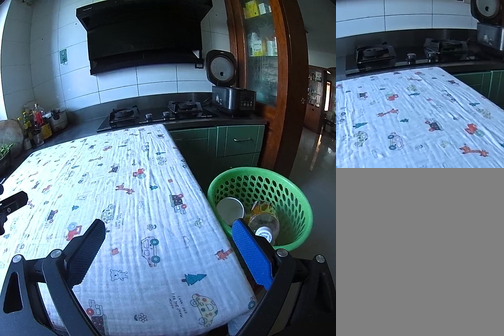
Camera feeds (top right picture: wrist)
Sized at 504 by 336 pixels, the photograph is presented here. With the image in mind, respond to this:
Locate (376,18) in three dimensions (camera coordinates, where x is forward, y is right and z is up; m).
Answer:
(1.196, -0.277, 0.434)

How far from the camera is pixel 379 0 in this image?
1156 mm

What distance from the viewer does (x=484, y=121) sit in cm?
41.0

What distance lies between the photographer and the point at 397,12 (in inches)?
48.32

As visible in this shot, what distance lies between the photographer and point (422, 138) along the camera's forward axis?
1.159 ft

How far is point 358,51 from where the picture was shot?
36.65 inches

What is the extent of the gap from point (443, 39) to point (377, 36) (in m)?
0.466

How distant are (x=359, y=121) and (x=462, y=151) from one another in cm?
23.4

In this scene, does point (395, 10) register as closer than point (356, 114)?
No

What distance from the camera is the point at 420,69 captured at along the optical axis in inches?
29.90

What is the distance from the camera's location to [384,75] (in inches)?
27.63

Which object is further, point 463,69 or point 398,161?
point 463,69

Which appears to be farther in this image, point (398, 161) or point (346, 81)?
point (346, 81)

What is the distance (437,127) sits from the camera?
38.7cm

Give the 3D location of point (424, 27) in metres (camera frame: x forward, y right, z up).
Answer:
(1.331, 0.034, 0.398)

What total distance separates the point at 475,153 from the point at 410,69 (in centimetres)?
56.2

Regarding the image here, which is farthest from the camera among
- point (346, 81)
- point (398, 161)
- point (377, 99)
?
point (346, 81)

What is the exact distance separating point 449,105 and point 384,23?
92.6 cm

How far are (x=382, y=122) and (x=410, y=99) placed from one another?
12.4 cm

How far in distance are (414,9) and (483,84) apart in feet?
2.241

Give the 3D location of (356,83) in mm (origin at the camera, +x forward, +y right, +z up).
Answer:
(636, -214, 6)

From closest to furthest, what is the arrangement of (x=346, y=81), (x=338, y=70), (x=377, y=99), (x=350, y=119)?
(x=350, y=119)
(x=377, y=99)
(x=346, y=81)
(x=338, y=70)

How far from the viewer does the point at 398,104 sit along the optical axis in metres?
0.484
